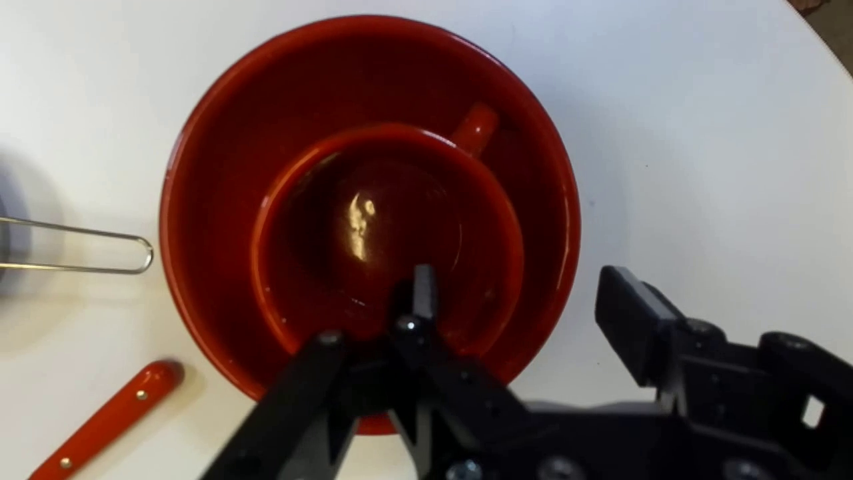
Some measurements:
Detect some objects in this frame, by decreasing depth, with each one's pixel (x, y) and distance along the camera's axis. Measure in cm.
1. red mug: [350, 219], 22.8 cm
2. red bowl: [305, 85], 20.0 cm

